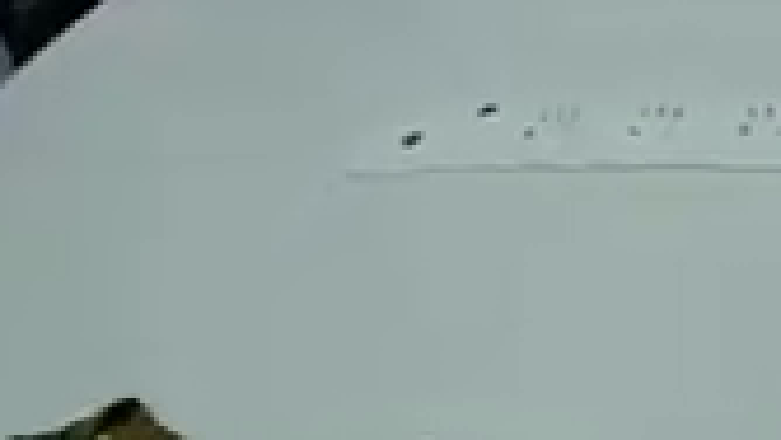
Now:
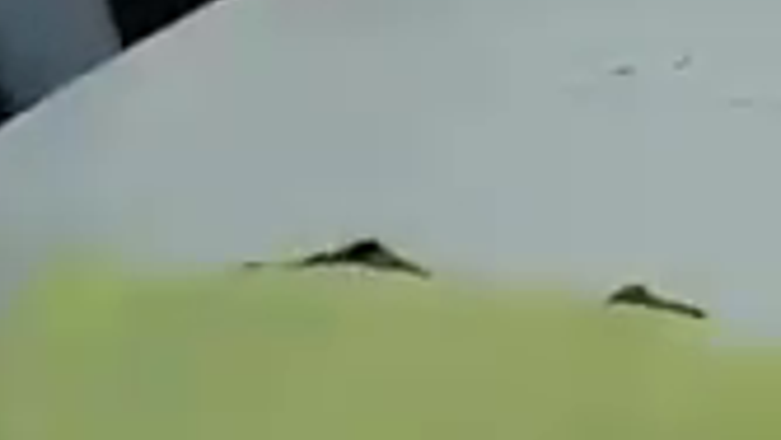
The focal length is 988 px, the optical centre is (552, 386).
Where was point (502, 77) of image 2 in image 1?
[275, 159]
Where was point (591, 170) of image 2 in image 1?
[347, 326]
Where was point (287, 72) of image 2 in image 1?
[56, 175]
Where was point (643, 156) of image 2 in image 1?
[416, 293]
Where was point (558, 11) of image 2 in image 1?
[363, 38]
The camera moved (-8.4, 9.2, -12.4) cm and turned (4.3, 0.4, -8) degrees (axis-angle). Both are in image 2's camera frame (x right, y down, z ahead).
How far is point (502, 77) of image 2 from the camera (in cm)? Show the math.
In image 1: (275, 159)
Lens distortion: too large to triangulate
Estimated depth ≈ 55.1 cm
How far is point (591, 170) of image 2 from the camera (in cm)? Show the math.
In image 1: (347, 326)
Lens distortion: small
With the camera's turn undone = (347, 326) rotated by (-4.3, -0.4, 8) degrees = (346, 372)
Parallax in x = 346 − 591 = -245 px
Pixels from centre = 346 − 552 = -206 px
Depth = (focal length × move right − pixels from centre × move ahead) / parallax = (988 × (-8.4) − (-206) × (-12.4)) / (-245) = (-8299.2 − 2554.4) / (-245) = -10853.6 / (-245) = 44.3 cm
